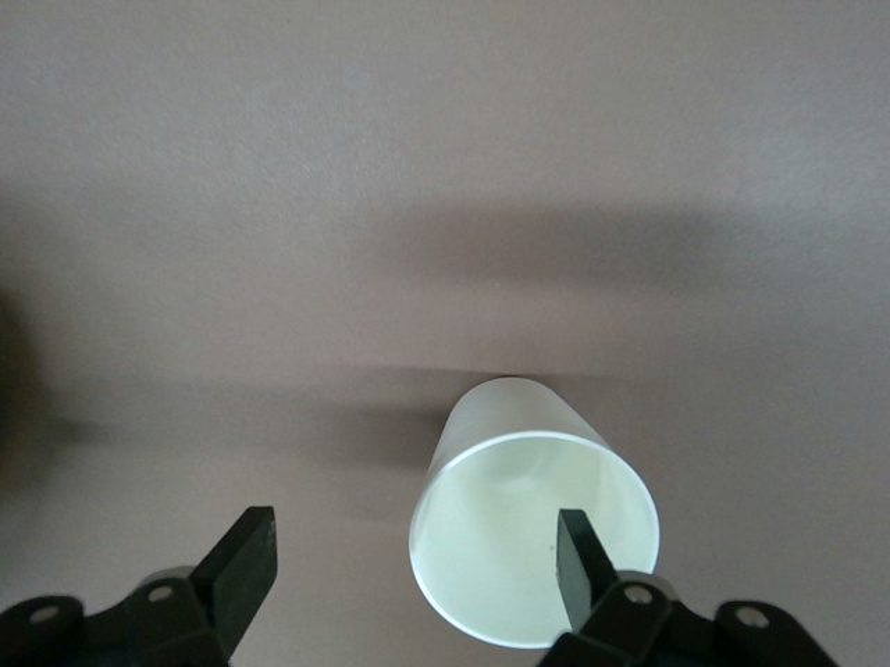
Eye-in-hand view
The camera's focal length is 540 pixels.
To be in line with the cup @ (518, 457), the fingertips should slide 4.1 cm to the right.
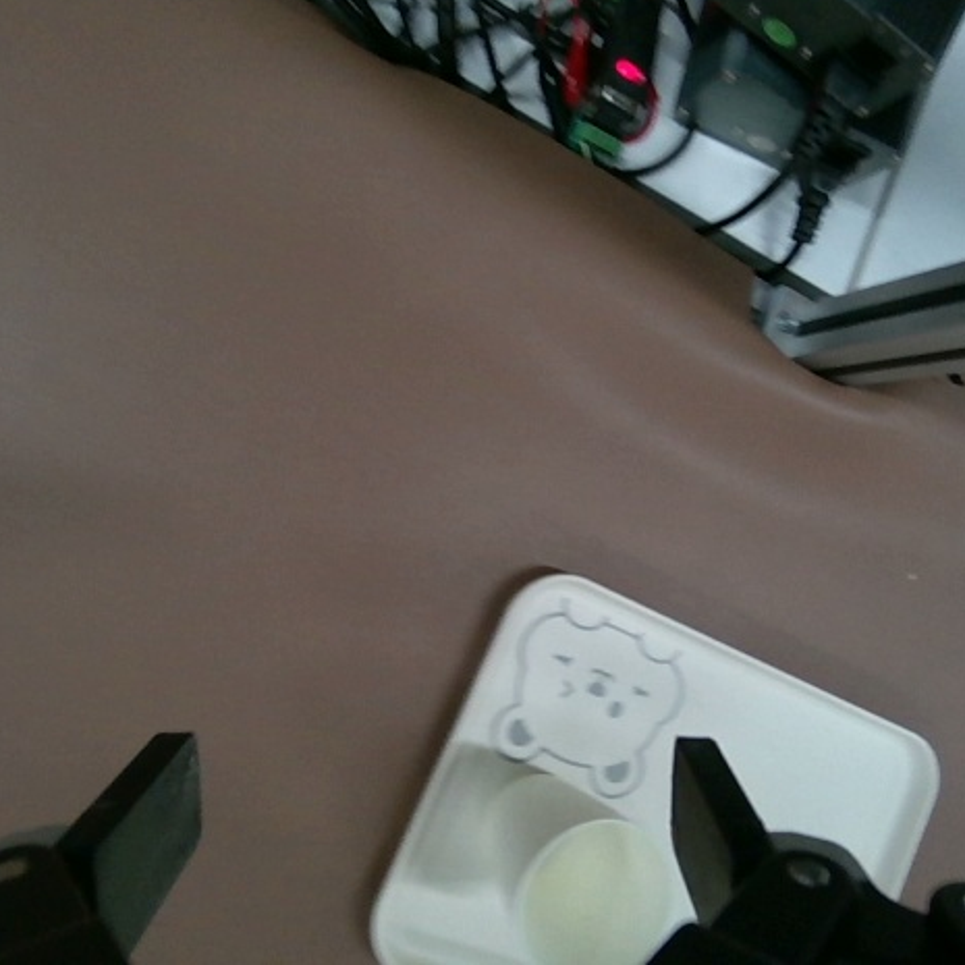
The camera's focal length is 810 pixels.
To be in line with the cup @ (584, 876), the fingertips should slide 5.2 cm to the right.
